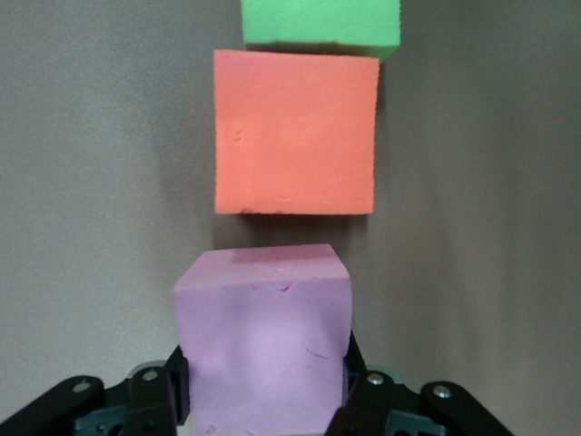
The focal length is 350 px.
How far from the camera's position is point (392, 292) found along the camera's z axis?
20.4 cm

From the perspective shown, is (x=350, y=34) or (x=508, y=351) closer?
(x=350, y=34)

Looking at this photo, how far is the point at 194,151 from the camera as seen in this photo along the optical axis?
17.9 cm

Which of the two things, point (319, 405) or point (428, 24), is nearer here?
point (319, 405)

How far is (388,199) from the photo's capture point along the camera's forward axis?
0.197m

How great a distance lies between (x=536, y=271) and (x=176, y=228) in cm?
21.9

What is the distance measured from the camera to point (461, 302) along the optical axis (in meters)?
0.214

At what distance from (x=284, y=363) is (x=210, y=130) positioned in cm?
11.8

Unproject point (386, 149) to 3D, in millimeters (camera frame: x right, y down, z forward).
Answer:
(51, -40, 194)

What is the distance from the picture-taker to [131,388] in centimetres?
10.7

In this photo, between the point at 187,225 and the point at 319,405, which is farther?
the point at 187,225

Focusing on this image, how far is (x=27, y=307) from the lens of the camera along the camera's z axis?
175 millimetres

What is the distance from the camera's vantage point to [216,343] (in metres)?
0.121

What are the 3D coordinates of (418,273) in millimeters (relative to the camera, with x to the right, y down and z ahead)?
(74, 30, 206)

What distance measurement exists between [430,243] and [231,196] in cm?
13.0

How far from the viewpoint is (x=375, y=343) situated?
20.7 cm

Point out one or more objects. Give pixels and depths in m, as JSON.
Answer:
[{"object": "lilac-pink block", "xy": [264, 345], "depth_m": 0.122}, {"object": "green block", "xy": [320, 22], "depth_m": 0.127}, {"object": "orange block", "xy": [295, 132], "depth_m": 0.130}]

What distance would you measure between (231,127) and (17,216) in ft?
0.406
